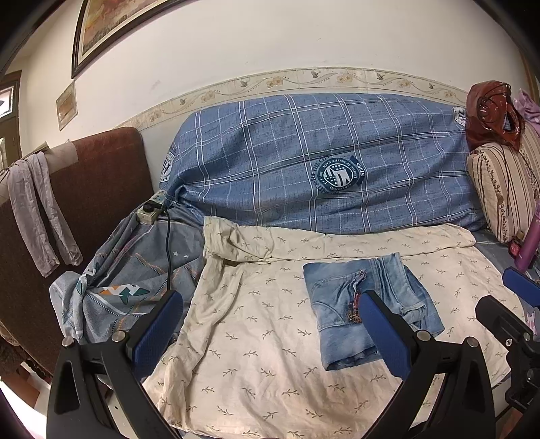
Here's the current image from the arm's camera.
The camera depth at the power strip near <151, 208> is 0.577m.
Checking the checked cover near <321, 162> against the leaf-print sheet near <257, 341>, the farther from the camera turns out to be the checked cover.
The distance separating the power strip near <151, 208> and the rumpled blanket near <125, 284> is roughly 0.300m.
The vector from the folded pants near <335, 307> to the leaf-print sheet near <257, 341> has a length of 0.156m.
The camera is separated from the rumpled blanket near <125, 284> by 0.352m.
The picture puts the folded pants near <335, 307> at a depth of 0.307m.
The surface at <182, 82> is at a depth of 0.726m.
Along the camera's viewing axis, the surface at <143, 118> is 0.815m out.
